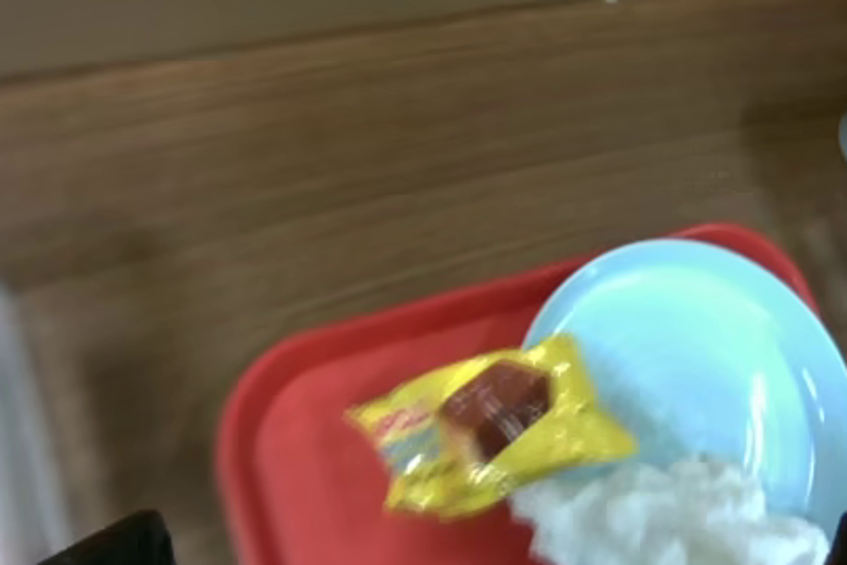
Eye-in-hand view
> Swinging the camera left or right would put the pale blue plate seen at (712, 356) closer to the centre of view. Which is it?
Right.
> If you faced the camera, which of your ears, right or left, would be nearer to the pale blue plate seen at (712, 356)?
Left.
